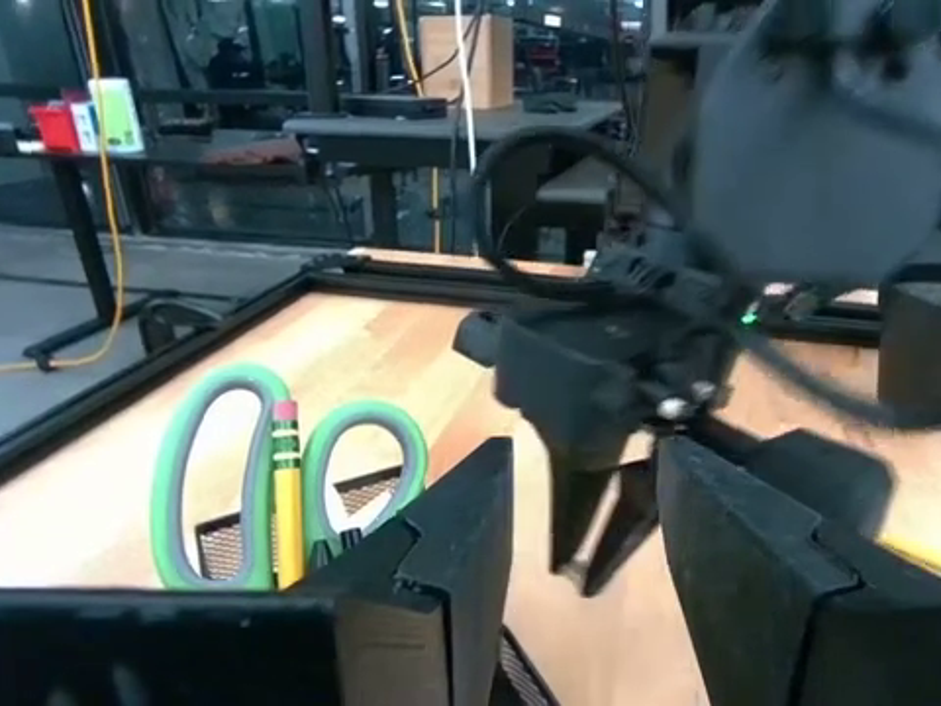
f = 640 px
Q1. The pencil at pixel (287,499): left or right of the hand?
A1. left

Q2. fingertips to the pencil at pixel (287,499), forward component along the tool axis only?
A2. 5.9 centimetres

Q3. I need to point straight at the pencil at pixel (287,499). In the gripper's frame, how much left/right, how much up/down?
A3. left by 7.8 centimetres; down by 4.4 centimetres

